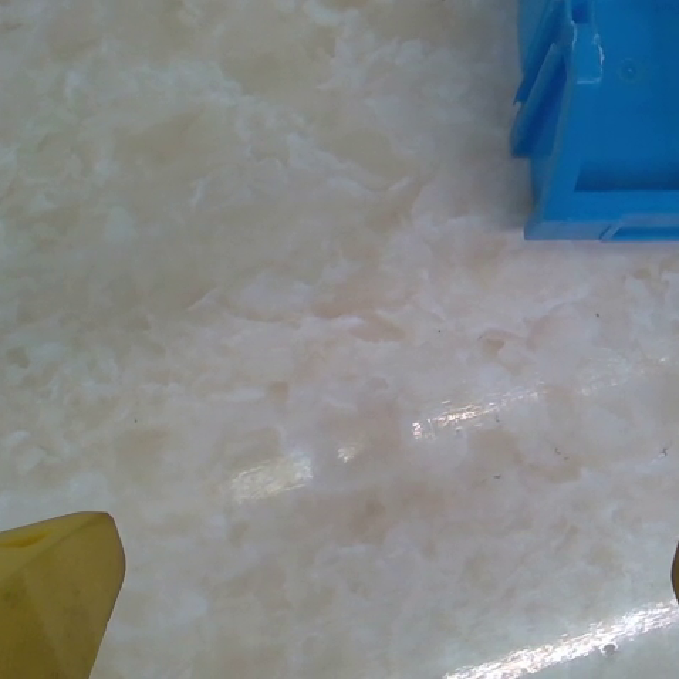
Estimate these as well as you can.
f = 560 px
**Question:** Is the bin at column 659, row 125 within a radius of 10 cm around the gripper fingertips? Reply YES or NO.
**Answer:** NO

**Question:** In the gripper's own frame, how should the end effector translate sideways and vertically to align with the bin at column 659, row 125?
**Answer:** right: 15.8 cm, up: 4.3 cm

